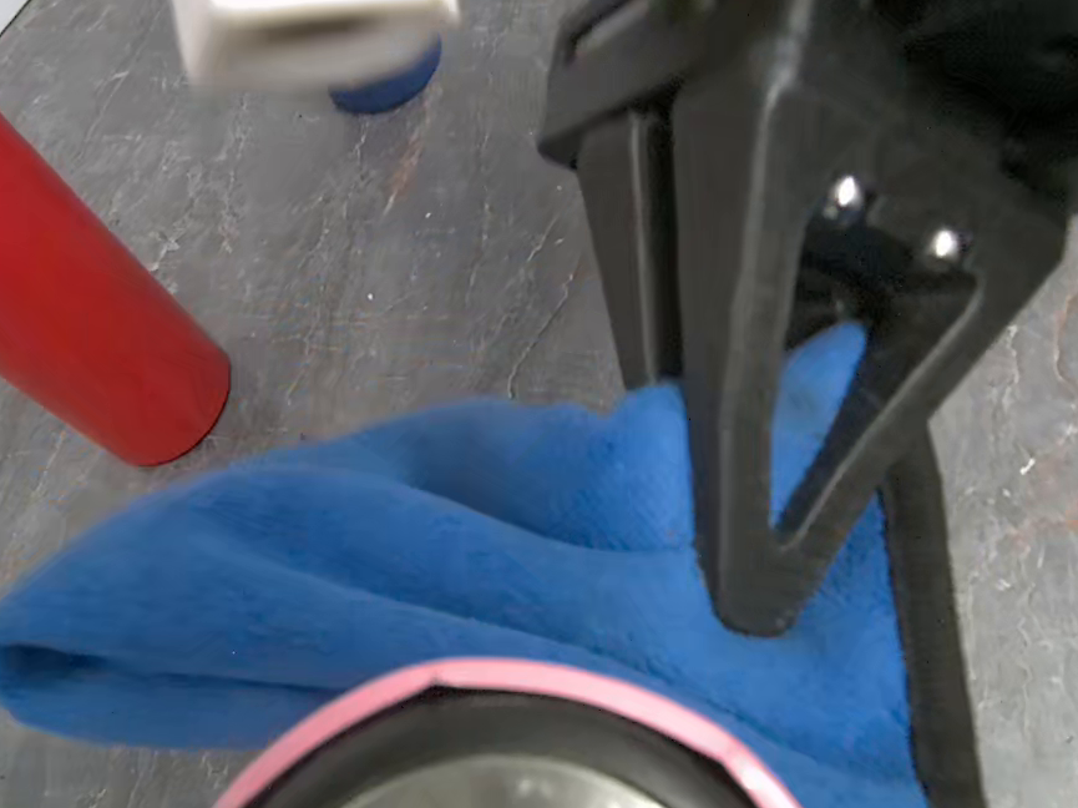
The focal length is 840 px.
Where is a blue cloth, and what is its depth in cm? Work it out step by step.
Location: (486, 526)
Opposite edges: (127, 510), (904, 669)
Span in pixels = sqrt((904 - 127)^2 + (669 - 510)^2) = 793 px
Real span ≈ 12.3 cm
Distance = focal length * real span / span in pixels = 840 * 12.3 / 793 = 13.0 cm
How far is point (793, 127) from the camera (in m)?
0.11
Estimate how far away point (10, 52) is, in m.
0.53
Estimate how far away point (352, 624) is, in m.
0.12
